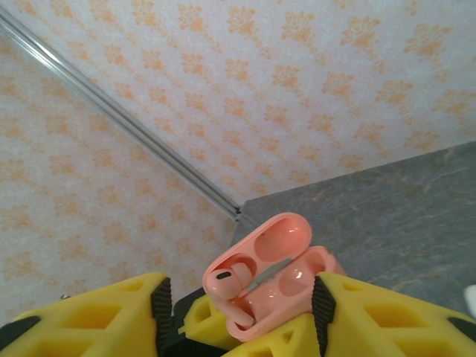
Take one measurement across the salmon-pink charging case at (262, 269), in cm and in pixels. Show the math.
Physical span ≈ 4.2 cm
Opposite edges: (241, 240), (297, 316)
Span in pixels = √((297 - 241)² + (316 - 240)²) = 94 px
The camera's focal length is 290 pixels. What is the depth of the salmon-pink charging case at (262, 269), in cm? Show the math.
Depth = focal length · physical span / span in pixels = 290 · 4.2 / 94 = 13.0 cm
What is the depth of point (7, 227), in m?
0.561
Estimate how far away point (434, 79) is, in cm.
45.8
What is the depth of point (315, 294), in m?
0.090
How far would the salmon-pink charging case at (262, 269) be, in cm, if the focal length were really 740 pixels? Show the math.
Depth = focal length · physical span / span in pixels = 740 · 4.2 / 94 = 33.1 cm
